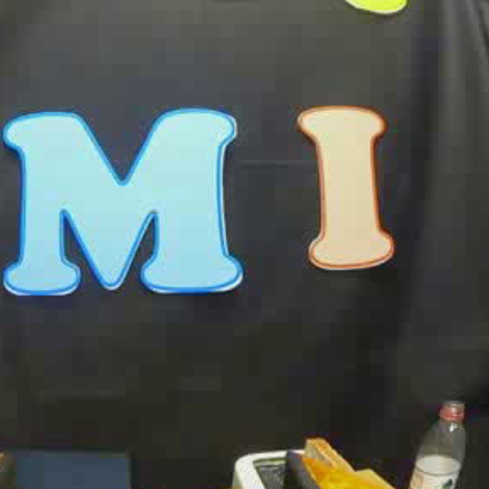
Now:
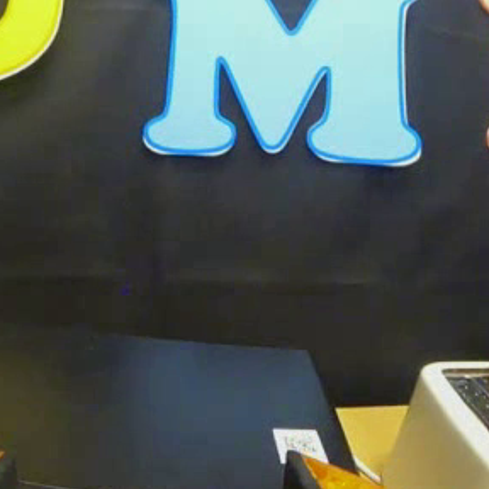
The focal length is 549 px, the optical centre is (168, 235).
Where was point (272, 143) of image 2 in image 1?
[111, 281]
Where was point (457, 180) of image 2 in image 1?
[284, 293]
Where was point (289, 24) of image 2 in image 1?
[121, 175]
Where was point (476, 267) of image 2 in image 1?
[311, 365]
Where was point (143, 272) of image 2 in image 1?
[11, 392]
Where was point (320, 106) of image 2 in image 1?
[150, 245]
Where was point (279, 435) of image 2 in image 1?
out of view
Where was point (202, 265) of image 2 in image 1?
[60, 384]
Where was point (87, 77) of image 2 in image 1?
out of view
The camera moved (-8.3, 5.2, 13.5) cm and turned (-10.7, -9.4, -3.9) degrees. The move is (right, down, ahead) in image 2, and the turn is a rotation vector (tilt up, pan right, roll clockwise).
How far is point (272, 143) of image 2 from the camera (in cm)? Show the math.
In image 1: (111, 281)
Lens distortion: too large to triangulate
Depth ≈ 66.1 cm
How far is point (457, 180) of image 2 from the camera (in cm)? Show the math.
In image 1: (284, 293)
Lens distortion: too large to triangulate
Depth ≈ 67.7 cm
